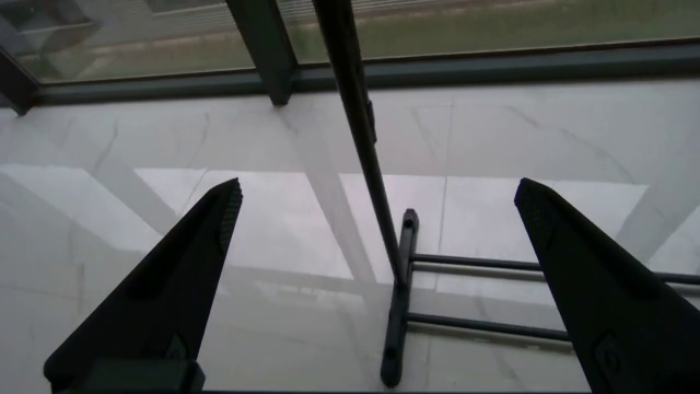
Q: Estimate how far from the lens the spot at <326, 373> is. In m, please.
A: Around 0.748m.
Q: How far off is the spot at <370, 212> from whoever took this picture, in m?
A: Roughly 0.971m from the viewpoint.
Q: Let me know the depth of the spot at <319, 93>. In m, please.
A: About 1.335m.
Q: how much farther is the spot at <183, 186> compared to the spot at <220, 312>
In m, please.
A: Just about 0.308m.
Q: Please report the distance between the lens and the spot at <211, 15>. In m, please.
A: About 1.298m from the camera.
